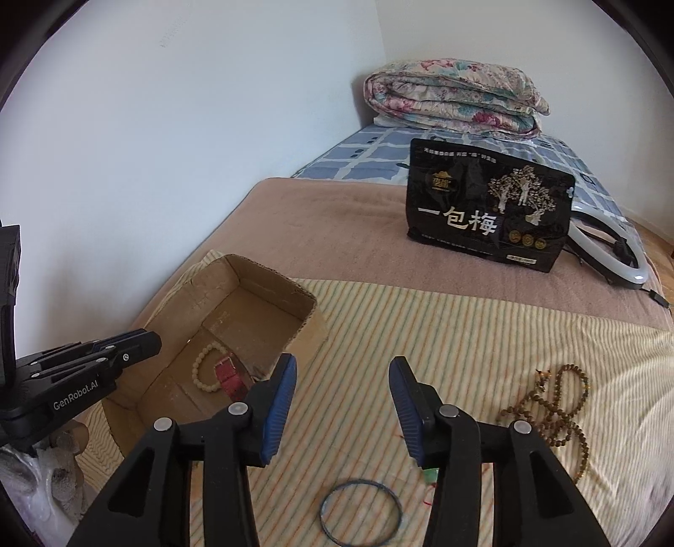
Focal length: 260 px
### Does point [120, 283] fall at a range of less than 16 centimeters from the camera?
no

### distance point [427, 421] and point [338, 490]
~17.1 centimeters

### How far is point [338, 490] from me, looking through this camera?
It's 17.6 centimeters away.

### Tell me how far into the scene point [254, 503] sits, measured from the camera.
That's 17.3 centimeters.

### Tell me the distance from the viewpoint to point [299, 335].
Looks like 22.1 centimeters.

